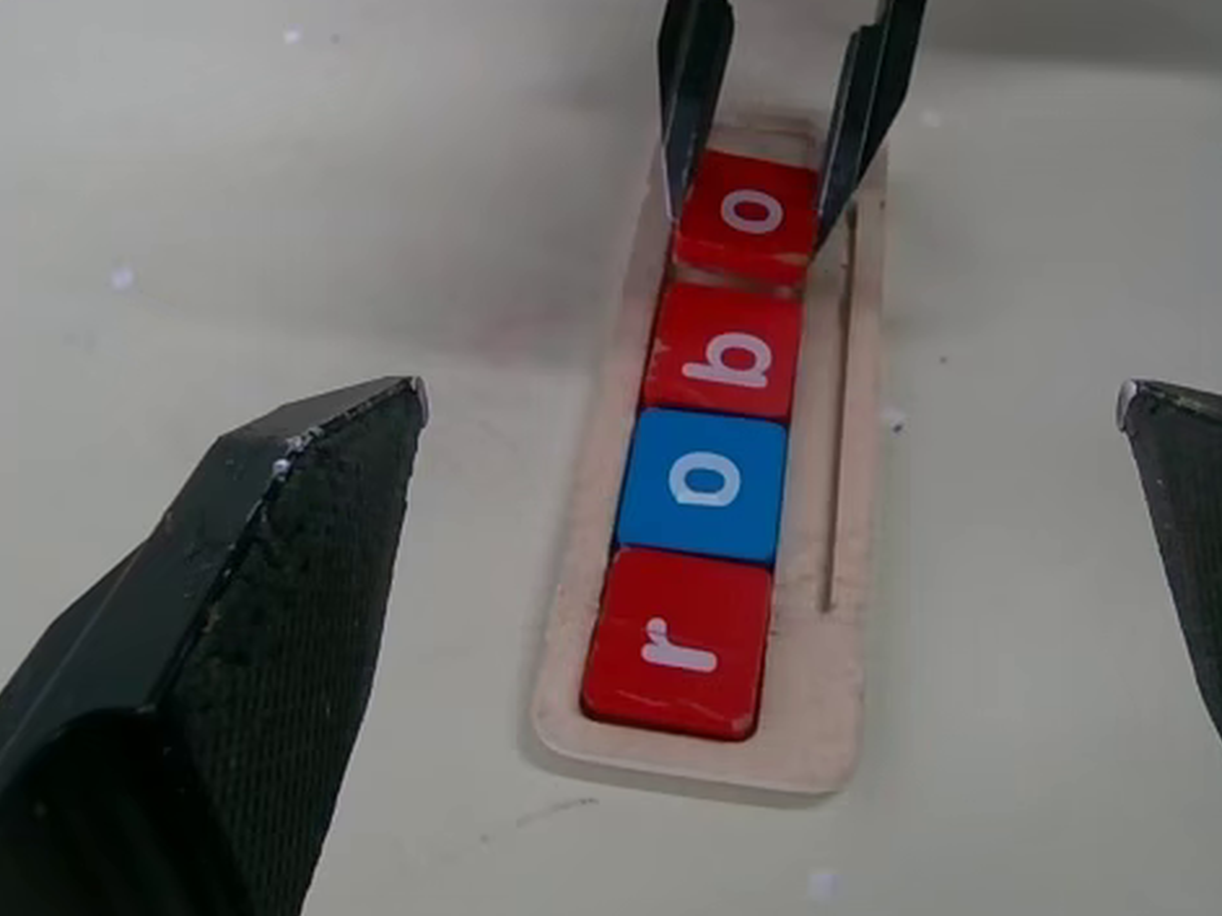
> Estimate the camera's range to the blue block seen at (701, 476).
roughly 20.3cm
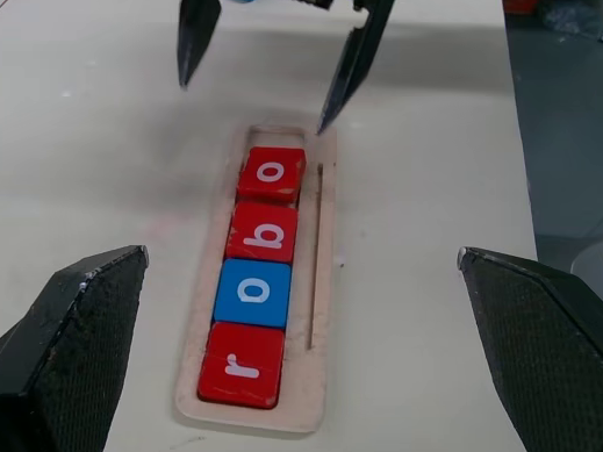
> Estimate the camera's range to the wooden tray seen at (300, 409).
roughly 17.5cm
